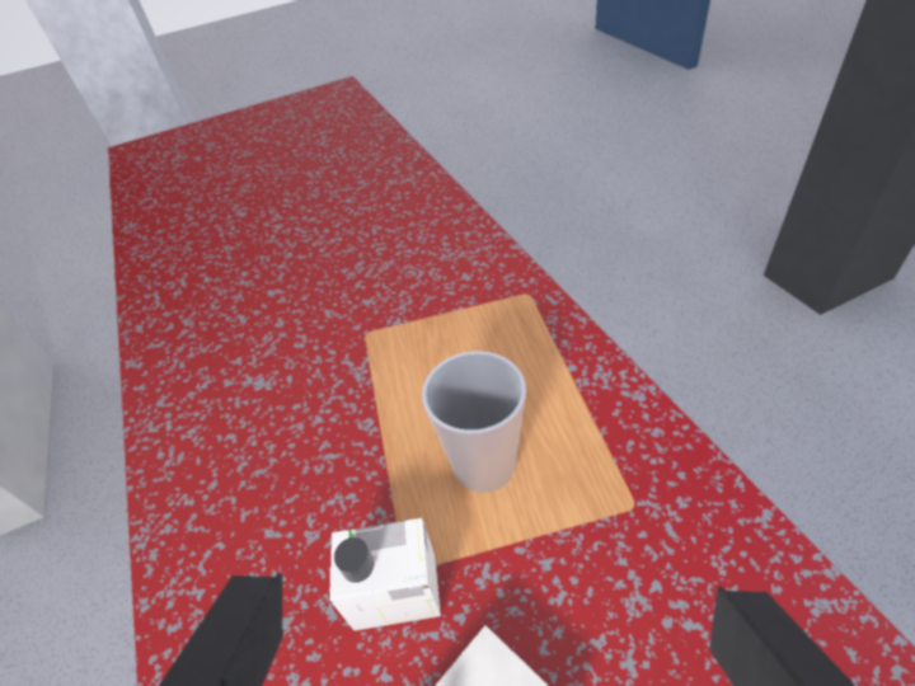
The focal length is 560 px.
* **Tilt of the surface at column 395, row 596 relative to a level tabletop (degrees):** 90
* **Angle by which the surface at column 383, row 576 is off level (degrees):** 0
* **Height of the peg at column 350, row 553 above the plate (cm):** 2.1
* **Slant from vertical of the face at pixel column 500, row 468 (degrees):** 6
